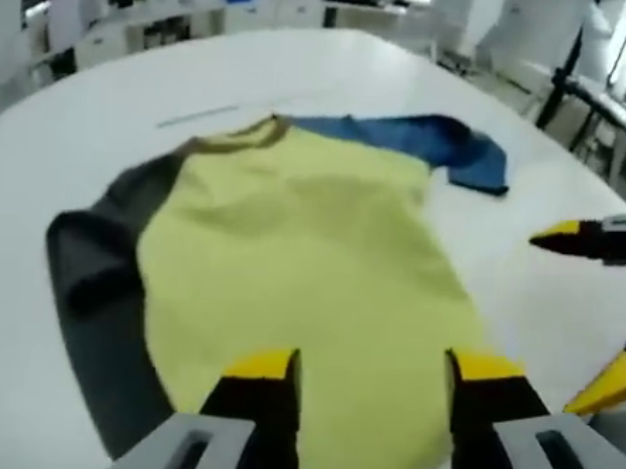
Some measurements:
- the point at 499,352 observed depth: 19 cm.
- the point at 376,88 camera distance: 52 cm.
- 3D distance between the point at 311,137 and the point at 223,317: 25 cm.
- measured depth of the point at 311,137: 36 cm.
